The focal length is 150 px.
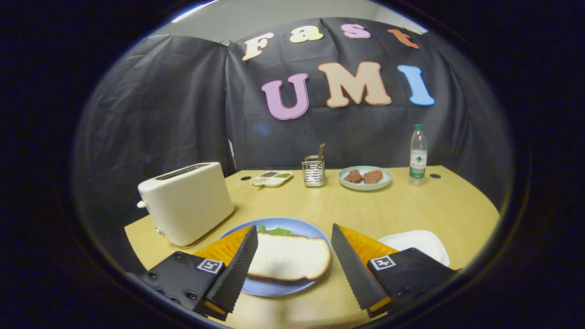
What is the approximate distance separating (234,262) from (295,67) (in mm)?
1026

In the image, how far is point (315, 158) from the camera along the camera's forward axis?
0.626 meters

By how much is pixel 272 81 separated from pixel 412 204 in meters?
1.029

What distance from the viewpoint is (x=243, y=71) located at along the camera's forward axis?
826 millimetres

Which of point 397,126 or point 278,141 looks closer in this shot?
point 397,126

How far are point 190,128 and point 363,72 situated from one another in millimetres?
1041

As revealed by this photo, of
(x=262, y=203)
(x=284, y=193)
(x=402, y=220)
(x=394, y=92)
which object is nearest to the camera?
(x=402, y=220)

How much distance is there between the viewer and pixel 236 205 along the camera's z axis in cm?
44.3

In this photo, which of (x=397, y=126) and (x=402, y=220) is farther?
(x=397, y=126)

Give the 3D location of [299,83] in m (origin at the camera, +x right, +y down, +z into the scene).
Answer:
(0.019, -0.595, 0.752)

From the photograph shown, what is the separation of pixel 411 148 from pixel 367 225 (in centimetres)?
33.4

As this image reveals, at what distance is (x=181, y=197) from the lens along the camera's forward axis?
23.3 cm

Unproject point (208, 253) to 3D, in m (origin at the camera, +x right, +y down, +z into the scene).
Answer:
(-0.064, 0.070, 0.079)

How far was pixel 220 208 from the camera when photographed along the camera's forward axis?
13.36 inches

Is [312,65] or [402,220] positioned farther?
[312,65]

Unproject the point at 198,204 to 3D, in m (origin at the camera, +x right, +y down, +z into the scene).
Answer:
(-0.216, 0.087, 0.274)

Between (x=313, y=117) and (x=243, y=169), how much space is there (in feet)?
2.055

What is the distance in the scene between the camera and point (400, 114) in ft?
2.016

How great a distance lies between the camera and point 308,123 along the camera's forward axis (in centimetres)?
82.5

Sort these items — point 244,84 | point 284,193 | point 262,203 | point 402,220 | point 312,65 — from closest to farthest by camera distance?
point 402,220, point 262,203, point 284,193, point 312,65, point 244,84

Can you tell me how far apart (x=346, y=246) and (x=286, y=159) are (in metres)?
0.860

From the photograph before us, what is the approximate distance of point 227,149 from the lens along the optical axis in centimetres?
95.9

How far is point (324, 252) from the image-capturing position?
0.176 metres
